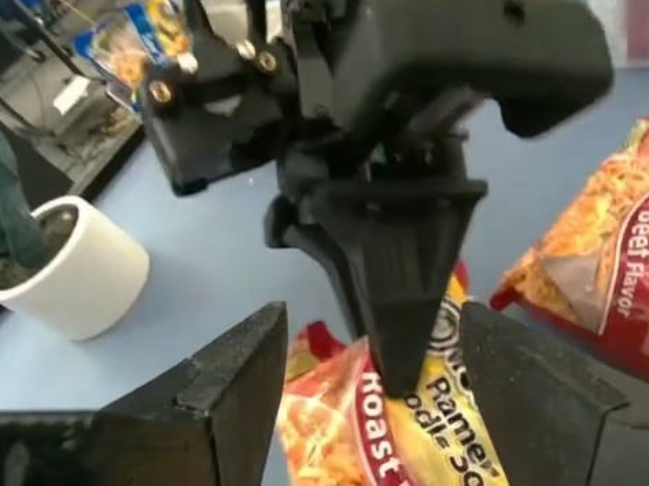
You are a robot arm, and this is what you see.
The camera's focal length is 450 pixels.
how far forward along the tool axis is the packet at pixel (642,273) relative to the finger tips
0.064 metres.
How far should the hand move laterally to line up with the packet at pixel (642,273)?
Estimate: 0.112 metres right.
